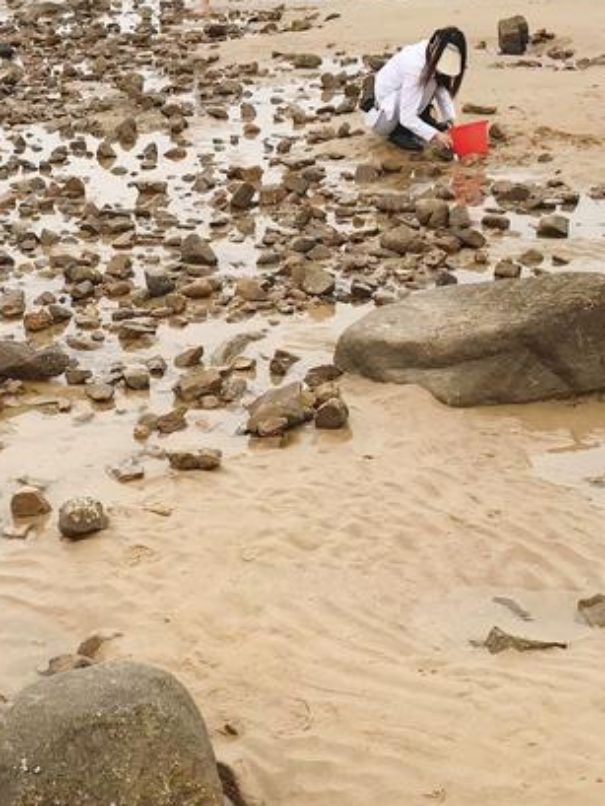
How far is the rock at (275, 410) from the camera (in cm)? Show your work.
Edge pixels: (244, 431), (314, 394)
Actual size ~ 39.5 cm
Size in pixels = sqrt((314 - 244)**2 + (431 - 394)**2) = 79 px
Focal length ~ 1210 px
Distance = focal length * actual size / size in pixels = 1210 * 39.5 / 79 = 605.0 cm
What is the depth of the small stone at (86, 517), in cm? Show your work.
Edge pixels: (57, 520), (109, 520)
Actual size ~ 22.6 cm
Size in pixels = 109 - 57 = 52 px
Distance = focal length * actual size / size in pixels = 1210 * 22.6 / 52 = 525.9 cm
